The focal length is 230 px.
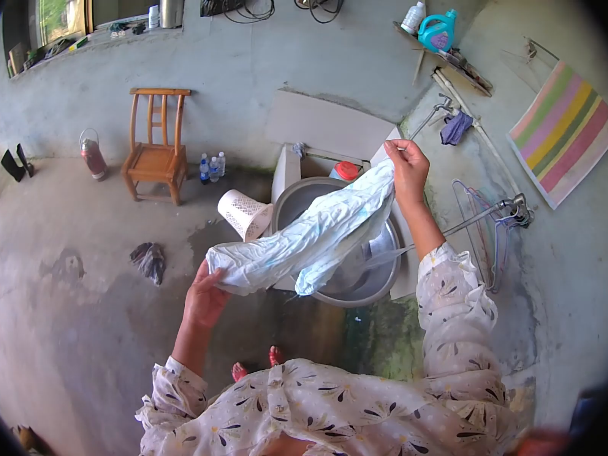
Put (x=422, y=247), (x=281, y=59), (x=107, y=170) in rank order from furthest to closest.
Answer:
(x=107, y=170)
(x=281, y=59)
(x=422, y=247)

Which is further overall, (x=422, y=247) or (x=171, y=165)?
(x=171, y=165)

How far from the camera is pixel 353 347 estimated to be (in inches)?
54.81

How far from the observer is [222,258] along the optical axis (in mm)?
428

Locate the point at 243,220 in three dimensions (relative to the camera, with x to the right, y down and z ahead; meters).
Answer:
(-0.351, -0.043, 1.325)

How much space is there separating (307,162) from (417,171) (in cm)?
123.9

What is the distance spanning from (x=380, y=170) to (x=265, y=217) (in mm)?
1188

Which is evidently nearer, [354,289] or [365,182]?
[365,182]

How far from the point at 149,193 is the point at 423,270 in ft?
5.356

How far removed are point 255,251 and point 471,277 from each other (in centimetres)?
38.3

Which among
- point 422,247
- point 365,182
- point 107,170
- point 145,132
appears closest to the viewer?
point 422,247

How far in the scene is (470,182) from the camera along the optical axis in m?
0.839

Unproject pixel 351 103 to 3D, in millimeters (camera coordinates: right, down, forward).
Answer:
(300, -765, 1276)

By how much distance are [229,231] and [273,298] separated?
514mm

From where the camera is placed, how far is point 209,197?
5.107 feet

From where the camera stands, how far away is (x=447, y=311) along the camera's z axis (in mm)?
315

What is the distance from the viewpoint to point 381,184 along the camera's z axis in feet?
1.300

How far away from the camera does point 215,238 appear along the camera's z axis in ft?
4.664

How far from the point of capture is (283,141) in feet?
4.916

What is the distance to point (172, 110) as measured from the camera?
113.7cm

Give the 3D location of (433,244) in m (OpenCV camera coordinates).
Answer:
(0.221, 0.031, 0.356)

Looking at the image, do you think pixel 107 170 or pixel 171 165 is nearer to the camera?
pixel 171 165

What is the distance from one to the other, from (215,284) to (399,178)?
385mm
